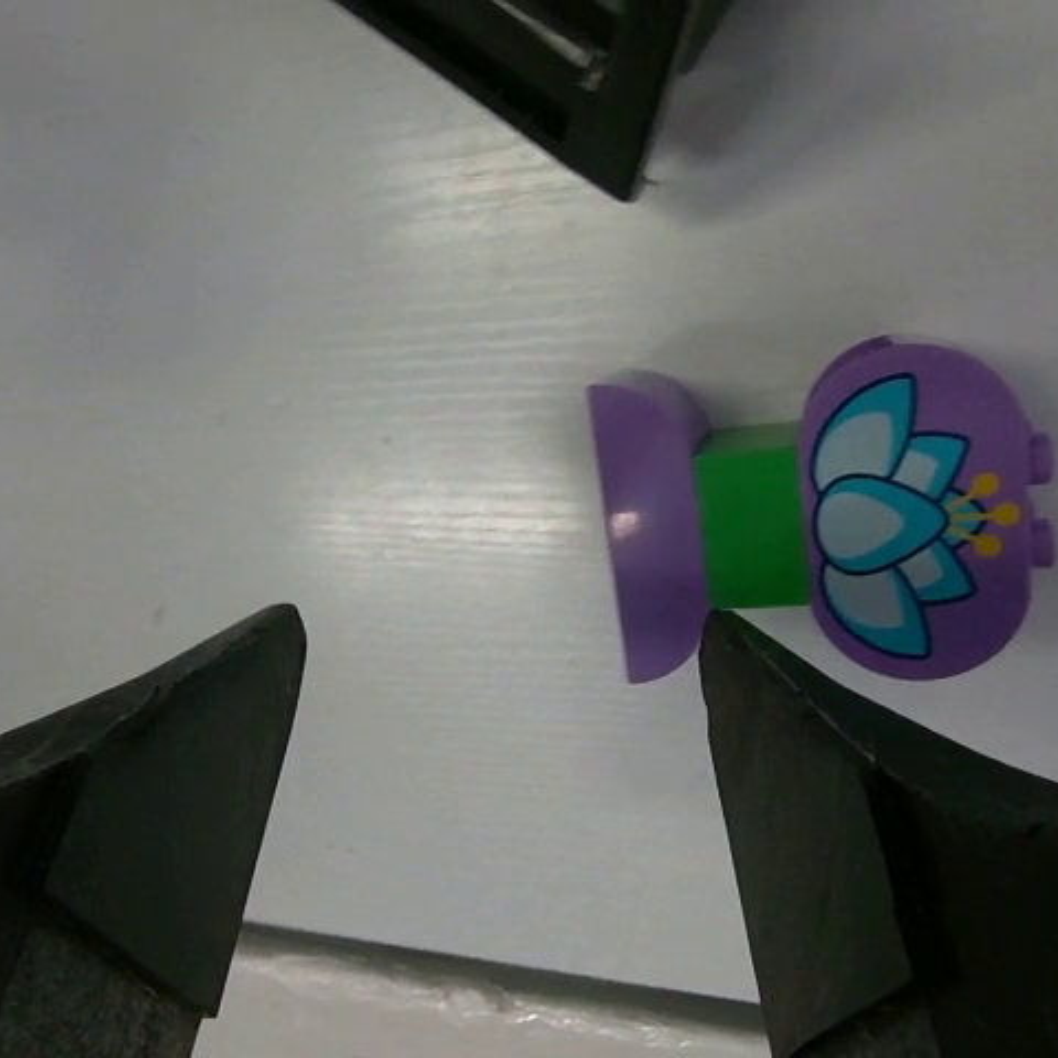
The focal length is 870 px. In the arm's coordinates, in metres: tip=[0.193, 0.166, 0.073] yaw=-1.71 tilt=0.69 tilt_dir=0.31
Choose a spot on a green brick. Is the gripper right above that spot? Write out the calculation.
Green brick: at (748, 474)
Spot straight below the gripper: (603, 532)
Error right in the image ≈ 0.036 m
Error up in the image ≈ 0.022 m
Image right, in the arm's axes = (cos(yaw), sin(yaw)) = (cos(-1.71), sin(-1.71)) = (-0.139, -0.990)
Image up, in the arm's axes = (-sin(yaw), cos(yaw)) = (0.990, -0.139)
Move = error right · image right + error up · image up = 0.036 · (-0.139, -0.990) + 0.022 · (0.990, -0.139) = (0.017, -0.039) m
New position = tip + move = (0.193, 0.166) + (0.017, -0.039) = (0.210, 0.127) m
Distance to move = √(0.017² + (-0.039)²) = 0.043 m
Lined up (within 0.02 m)? 0.043 ≥ 0.02, so no
